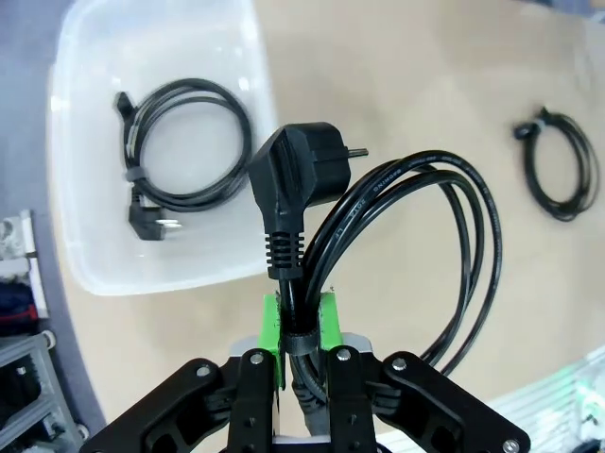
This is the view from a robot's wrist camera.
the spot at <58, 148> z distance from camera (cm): 26.0
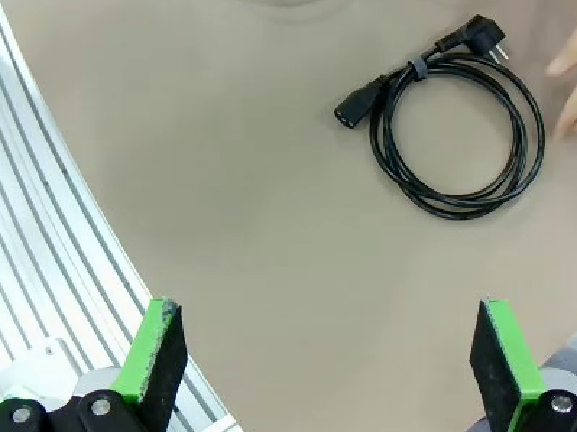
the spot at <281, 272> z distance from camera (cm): 43.2
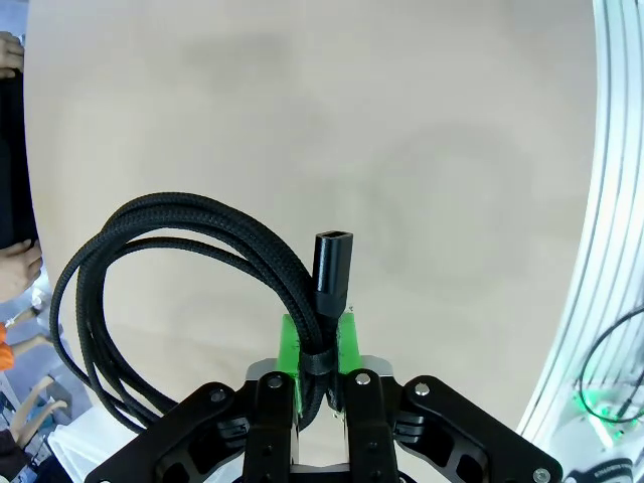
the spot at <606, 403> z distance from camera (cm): 43.6
